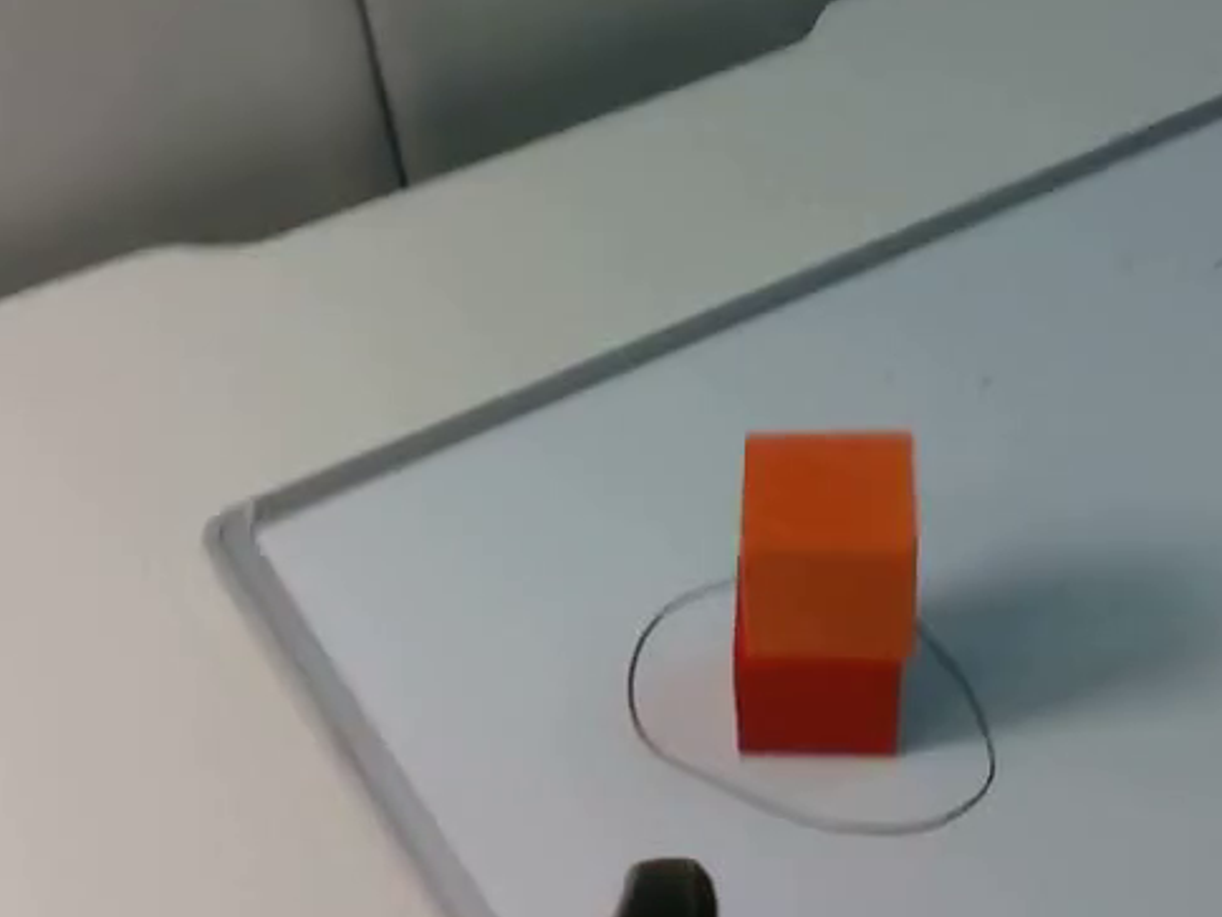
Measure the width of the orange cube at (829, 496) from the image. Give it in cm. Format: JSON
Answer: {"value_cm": 5}
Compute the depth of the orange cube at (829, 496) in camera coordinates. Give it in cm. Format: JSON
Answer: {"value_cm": 44}
